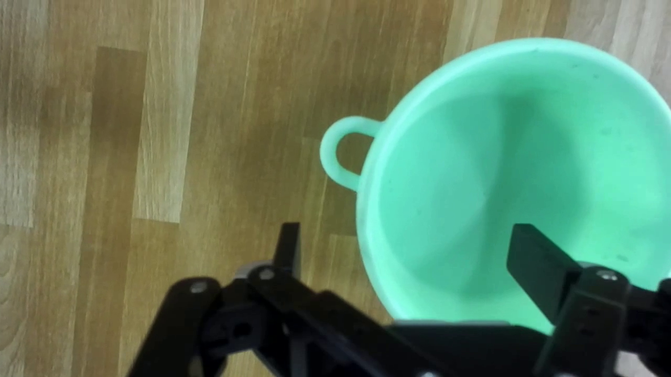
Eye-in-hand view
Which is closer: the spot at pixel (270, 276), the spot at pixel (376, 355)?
The spot at pixel (376, 355).
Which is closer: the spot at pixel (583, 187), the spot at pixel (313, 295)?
The spot at pixel (313, 295).
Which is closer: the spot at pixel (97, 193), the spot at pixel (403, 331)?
The spot at pixel (403, 331).
